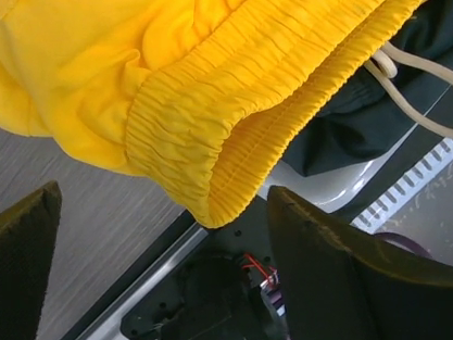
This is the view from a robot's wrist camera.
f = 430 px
The forward offset of the white drawstring near (x=382, y=66) from the gripper's fingertips along the tool axis is 10.3 cm.
The left-right offset of the white drawstring near (x=382, y=66) with respect to the end effector is 12.1 cm right.
